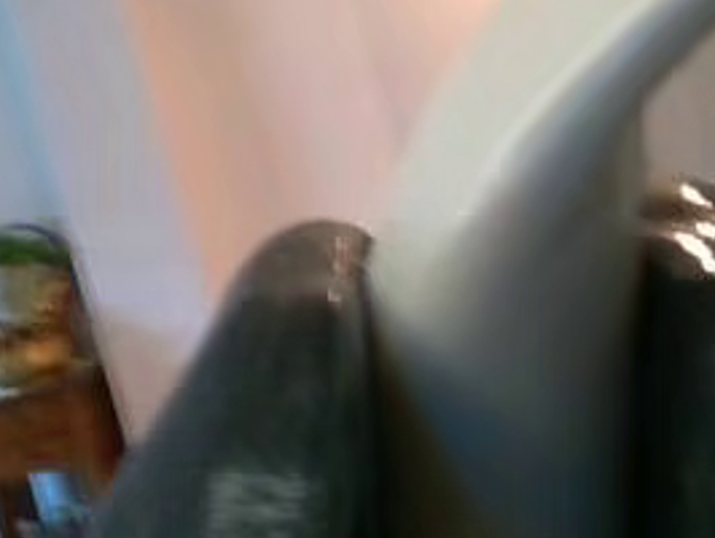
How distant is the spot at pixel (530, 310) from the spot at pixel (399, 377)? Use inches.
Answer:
0.4
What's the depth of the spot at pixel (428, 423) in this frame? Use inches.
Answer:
2.9
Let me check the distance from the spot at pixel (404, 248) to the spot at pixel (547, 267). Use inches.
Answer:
0.4
